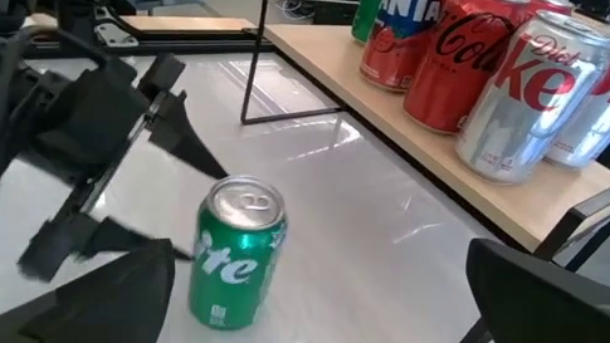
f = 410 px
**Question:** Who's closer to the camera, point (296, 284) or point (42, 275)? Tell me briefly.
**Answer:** The nearer one is point (42, 275).

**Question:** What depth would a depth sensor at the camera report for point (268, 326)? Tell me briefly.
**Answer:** Estimated at 34.9 cm.

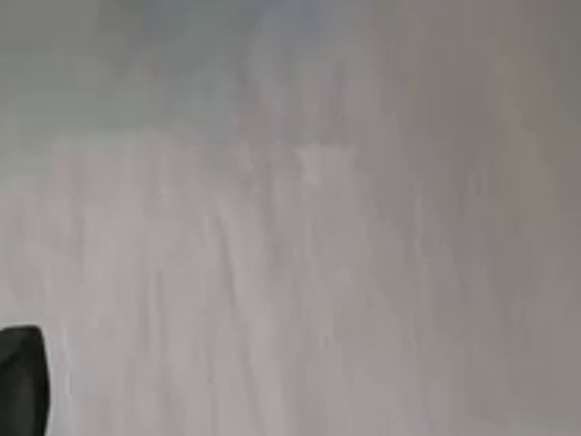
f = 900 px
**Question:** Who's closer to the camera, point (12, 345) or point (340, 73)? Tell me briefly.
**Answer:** The nearer one is point (12, 345).

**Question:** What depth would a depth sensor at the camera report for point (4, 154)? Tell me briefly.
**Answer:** Estimated at 24.3 cm.

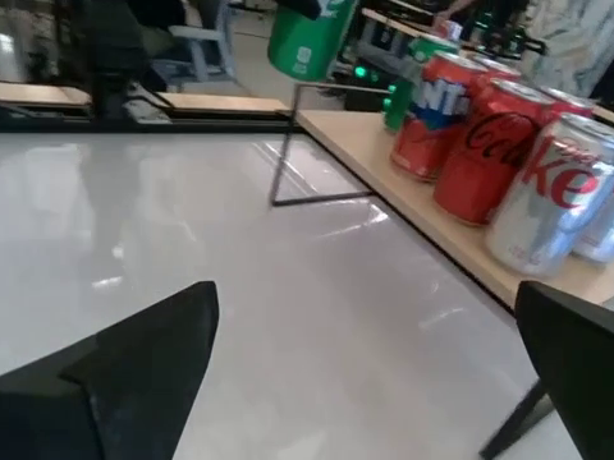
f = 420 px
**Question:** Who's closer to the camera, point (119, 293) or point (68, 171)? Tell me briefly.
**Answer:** The nearer one is point (119, 293).

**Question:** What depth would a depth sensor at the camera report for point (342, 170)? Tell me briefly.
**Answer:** Estimated at 76.7 cm.

